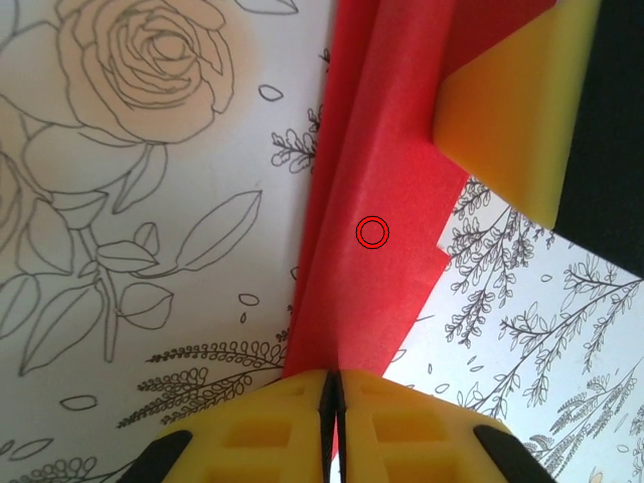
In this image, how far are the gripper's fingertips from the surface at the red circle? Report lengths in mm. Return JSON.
{"answer_mm": 38}
